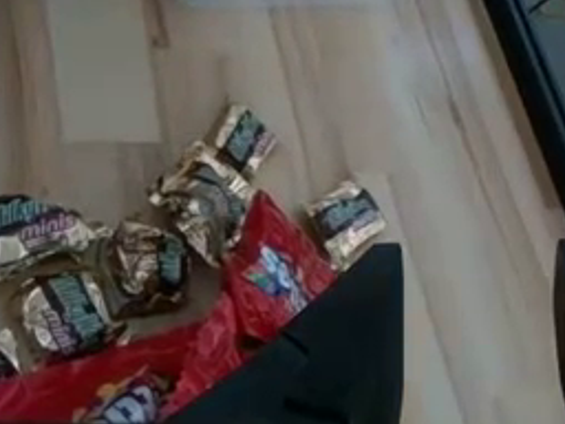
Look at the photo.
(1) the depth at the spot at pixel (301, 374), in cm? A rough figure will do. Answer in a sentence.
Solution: The depth of the spot at pixel (301, 374) is 7 centimetres.
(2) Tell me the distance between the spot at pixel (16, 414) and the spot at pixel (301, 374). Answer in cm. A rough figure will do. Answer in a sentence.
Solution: The real-world distance between the spot at pixel (16, 414) and the spot at pixel (301, 374) is approximately 20 centimetres.
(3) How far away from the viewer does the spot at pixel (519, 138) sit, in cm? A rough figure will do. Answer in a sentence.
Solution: From where the picture was taken, the spot at pixel (519, 138) is about 45 centimetres away.
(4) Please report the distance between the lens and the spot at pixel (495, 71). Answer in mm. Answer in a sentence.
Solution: The spot at pixel (495, 71) lies at roughly 460 millimetres from the camera.
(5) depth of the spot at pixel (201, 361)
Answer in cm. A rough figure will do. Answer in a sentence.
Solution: The distance from the camera to the spot at pixel (201, 361) is 25 centimetres.
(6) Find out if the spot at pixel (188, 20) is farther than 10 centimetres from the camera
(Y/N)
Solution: Y.
